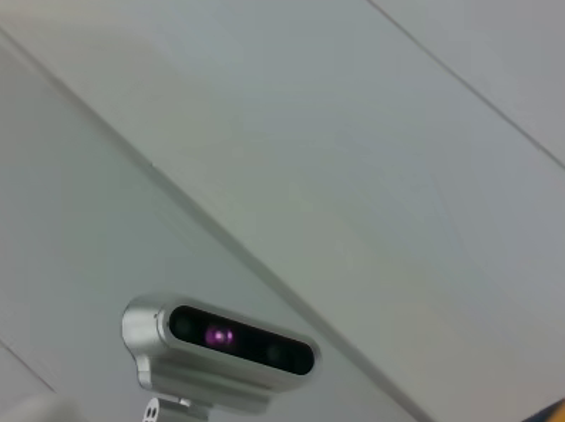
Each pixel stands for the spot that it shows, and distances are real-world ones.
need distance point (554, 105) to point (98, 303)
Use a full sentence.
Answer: Going straight from point (554, 105) to point (98, 303) covers 93.3 cm.
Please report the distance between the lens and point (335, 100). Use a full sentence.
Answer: The depth at point (335, 100) is 75.1 cm.
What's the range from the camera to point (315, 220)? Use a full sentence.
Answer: Point (315, 220) sits 101.3 cm from the camera.
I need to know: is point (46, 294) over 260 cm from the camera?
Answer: no
